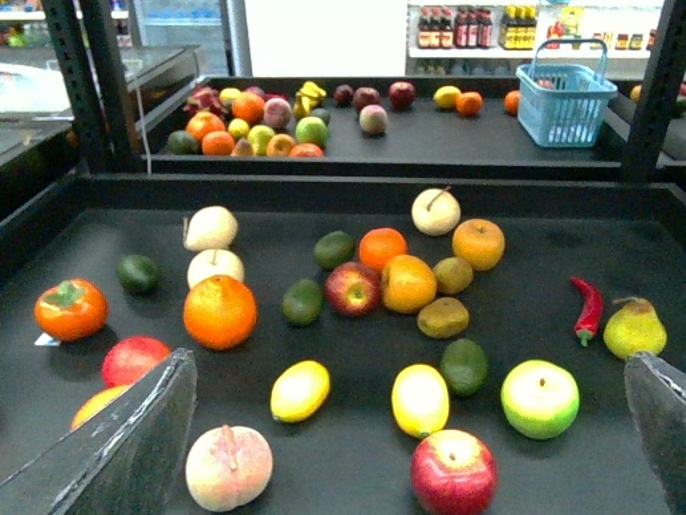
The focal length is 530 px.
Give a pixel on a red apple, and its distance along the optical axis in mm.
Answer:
(454,475), 484 mm

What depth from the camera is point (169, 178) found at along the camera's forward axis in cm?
104.8

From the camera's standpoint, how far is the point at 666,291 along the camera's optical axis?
2.690ft

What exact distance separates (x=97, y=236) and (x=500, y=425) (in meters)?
0.79

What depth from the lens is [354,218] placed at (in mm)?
1042

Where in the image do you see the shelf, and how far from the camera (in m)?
(535, 259), 0.905 m

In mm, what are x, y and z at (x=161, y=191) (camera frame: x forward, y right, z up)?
(1056, -359, 130)

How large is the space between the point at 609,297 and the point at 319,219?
53.6cm

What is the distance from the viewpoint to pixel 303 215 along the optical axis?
1.05m

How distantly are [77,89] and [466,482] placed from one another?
93.8 cm

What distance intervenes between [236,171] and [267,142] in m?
0.20

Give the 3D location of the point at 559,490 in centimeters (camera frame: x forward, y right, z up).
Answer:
(53.1, 22.1, -23.9)

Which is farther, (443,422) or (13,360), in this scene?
(13,360)

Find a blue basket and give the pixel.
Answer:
(565, 100)

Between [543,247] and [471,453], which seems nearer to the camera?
[471,453]

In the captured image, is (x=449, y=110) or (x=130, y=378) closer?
(x=130, y=378)

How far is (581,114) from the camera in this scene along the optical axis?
131.2 cm

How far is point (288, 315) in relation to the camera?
0.75m

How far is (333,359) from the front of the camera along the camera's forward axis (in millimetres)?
706

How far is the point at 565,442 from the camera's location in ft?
1.90
